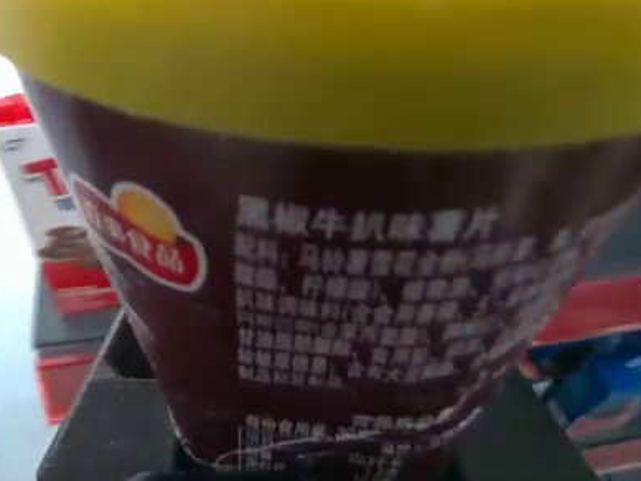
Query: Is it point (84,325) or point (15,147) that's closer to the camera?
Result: point (15,147)
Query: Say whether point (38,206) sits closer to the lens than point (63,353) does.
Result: yes
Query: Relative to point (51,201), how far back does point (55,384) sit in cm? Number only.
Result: 5.5
